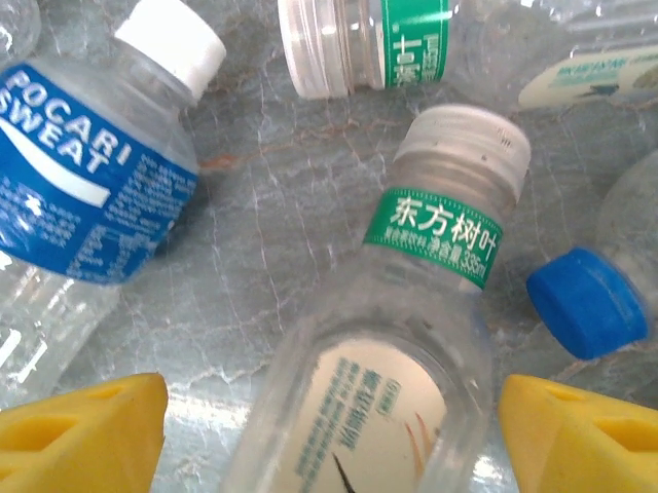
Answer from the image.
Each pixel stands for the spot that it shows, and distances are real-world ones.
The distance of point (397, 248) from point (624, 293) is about 0.06 m.
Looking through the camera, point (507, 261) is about 0.15 m away.
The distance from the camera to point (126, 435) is 0.08 m.
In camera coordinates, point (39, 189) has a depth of 0.11 m.
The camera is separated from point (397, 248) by 0.11 m.
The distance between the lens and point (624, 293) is 0.11 m.
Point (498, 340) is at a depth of 0.15 m.
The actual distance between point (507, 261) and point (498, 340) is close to 0.03 m.
